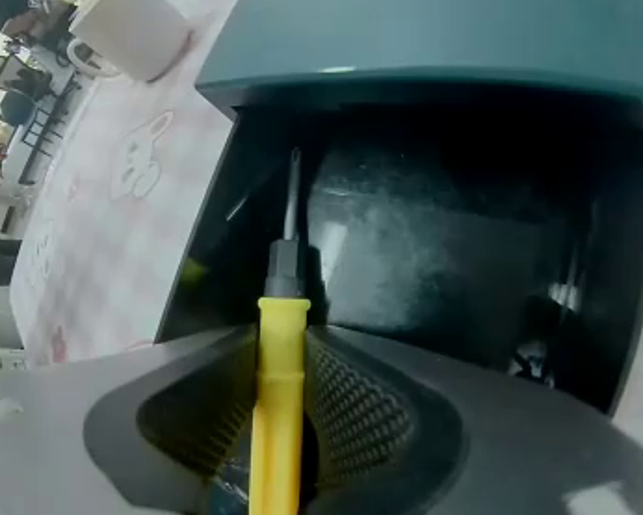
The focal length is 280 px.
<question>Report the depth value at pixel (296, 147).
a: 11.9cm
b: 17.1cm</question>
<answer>a</answer>
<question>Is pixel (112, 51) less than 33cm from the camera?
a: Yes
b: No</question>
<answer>a</answer>
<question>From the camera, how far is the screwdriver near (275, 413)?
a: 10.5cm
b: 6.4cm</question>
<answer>a</answer>
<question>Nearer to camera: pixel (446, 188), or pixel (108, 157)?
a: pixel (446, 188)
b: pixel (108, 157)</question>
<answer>a</answer>
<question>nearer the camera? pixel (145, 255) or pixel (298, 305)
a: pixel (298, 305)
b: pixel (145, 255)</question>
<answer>a</answer>
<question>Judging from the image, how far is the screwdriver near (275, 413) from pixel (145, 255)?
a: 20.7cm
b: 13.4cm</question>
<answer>b</answer>
